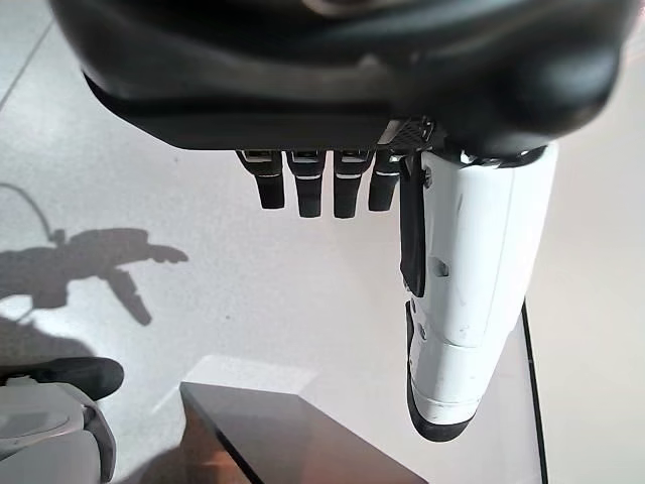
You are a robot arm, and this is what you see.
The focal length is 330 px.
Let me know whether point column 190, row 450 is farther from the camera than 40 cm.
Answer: yes
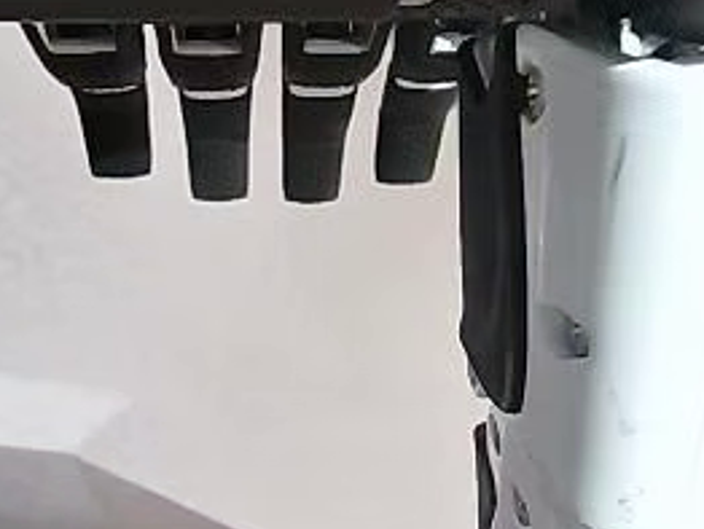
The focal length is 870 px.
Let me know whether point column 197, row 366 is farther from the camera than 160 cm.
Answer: no
